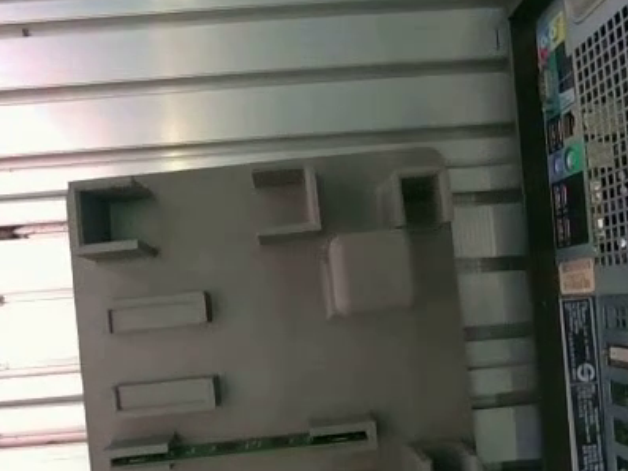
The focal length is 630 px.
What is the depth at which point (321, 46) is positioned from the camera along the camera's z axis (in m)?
0.377

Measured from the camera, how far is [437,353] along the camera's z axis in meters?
0.355

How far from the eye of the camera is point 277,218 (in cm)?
35.6

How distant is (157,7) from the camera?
1.232 feet

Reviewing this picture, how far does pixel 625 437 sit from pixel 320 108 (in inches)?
9.62

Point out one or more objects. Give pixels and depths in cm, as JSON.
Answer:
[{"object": "grey fixture plate", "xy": [252, 271], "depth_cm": 35.3}]

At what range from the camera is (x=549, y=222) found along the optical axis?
1.161 feet

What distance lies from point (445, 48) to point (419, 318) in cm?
16.1

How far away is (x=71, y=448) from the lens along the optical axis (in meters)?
0.345

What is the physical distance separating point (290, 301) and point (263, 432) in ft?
0.246

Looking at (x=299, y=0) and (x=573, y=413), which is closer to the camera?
(x=573, y=413)

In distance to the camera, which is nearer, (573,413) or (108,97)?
(573,413)

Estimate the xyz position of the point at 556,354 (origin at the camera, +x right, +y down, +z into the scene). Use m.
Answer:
(0.135, 0.067, 0.349)

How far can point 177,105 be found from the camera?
1.211ft

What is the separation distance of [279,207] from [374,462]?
153mm

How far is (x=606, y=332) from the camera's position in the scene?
13.24 inches

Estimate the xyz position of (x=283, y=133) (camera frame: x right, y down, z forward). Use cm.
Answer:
(-1.8, -5.9, 37.0)

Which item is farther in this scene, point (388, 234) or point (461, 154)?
point (461, 154)
